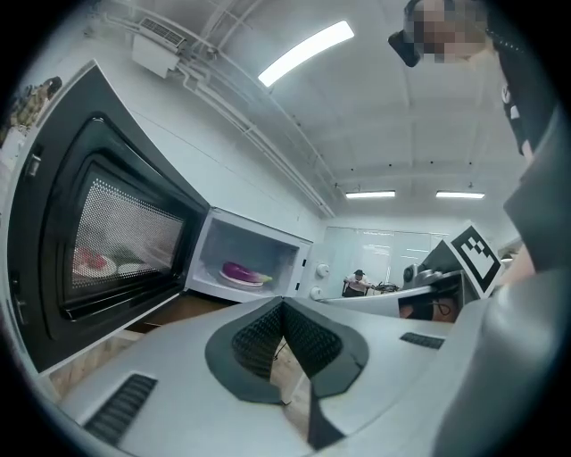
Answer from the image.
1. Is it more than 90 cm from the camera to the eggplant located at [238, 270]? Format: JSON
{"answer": false}
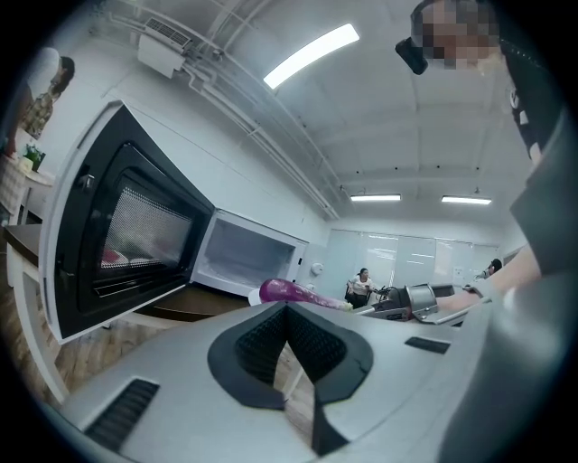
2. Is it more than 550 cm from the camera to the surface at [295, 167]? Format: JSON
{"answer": false}
